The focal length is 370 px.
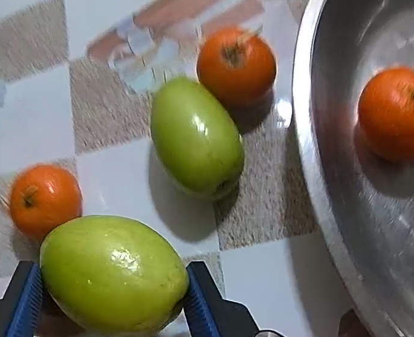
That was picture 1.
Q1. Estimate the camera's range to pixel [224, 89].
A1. 158 mm

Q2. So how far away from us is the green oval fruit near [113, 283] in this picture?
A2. 102 mm

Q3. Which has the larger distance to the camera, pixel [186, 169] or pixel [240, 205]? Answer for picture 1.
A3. Pixel [240, 205]

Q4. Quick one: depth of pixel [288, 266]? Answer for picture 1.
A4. 156 mm

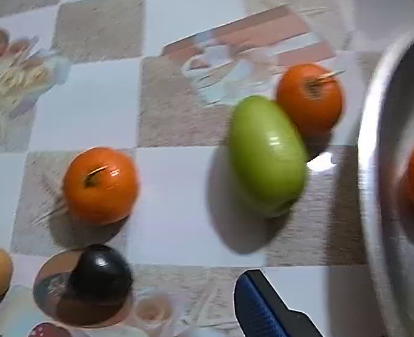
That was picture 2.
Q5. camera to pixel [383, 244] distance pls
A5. 140 mm

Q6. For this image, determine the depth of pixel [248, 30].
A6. 218 mm

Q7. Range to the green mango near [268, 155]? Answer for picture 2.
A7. 152 mm

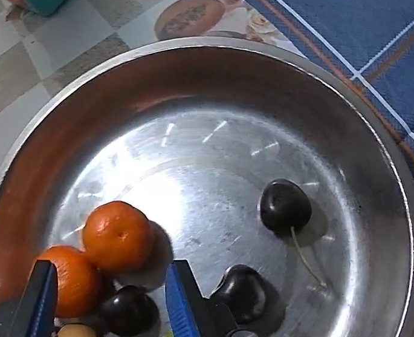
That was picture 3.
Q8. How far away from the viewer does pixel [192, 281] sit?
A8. 107 mm

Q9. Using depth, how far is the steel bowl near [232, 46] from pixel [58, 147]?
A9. 116 mm

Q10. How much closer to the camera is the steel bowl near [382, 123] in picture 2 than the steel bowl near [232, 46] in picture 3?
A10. 30 mm

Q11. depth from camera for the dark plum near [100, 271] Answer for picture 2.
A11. 149 mm

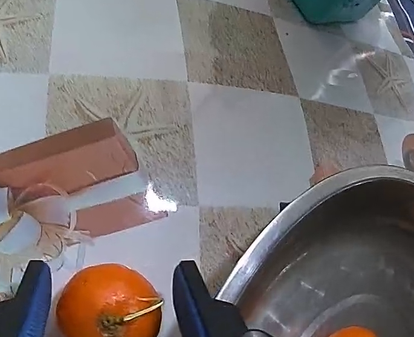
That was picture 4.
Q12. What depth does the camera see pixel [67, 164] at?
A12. 145 mm

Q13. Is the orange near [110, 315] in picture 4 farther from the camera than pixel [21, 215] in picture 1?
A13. No

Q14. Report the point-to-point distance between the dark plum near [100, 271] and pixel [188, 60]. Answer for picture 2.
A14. 129 mm

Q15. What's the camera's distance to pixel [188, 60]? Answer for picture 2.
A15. 212 mm

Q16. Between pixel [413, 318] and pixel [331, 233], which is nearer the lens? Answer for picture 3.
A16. Pixel [413, 318]

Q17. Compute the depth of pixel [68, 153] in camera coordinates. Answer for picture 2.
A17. 195 mm

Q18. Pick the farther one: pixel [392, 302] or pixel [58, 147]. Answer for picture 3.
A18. Pixel [58, 147]

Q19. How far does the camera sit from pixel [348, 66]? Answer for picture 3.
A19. 214 mm

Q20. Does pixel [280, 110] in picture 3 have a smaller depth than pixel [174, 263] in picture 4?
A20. No

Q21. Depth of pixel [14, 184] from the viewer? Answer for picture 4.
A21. 134 mm

